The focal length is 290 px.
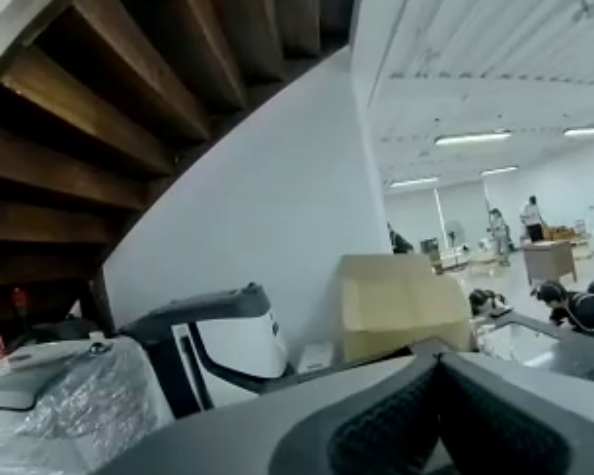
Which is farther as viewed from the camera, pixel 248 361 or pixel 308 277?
pixel 308 277

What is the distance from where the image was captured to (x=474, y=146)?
4.277 m

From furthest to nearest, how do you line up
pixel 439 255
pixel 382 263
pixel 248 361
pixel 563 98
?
pixel 439 255 → pixel 563 98 → pixel 382 263 → pixel 248 361

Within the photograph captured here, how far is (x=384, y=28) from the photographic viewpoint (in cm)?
136.4

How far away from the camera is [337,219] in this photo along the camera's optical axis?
1788 millimetres

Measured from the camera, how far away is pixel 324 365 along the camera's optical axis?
1374mm

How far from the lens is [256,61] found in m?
1.462

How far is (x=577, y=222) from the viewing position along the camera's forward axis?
4.054 metres

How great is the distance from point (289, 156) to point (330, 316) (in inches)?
38.47

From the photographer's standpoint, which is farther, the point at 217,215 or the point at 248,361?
the point at 217,215

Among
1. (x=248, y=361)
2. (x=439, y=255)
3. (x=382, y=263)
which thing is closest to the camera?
(x=248, y=361)

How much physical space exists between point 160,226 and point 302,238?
0.823 metres

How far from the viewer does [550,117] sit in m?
3.021

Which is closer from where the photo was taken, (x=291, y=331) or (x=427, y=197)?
(x=291, y=331)

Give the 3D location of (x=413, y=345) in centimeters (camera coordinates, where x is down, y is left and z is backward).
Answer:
(34.8, -34.1, -84.7)

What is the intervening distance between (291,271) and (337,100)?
3.602ft

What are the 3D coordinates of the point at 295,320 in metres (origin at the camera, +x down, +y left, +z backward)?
(0.482, 0.025, -1.778)

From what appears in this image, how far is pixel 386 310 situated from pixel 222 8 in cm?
139.6

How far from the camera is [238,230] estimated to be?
5.855ft

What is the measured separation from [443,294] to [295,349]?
3.181 feet

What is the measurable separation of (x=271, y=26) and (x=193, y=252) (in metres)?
1.239

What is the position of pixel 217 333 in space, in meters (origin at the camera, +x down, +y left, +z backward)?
(0.395, 0.344, -1.291)

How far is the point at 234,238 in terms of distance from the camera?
5.854 ft
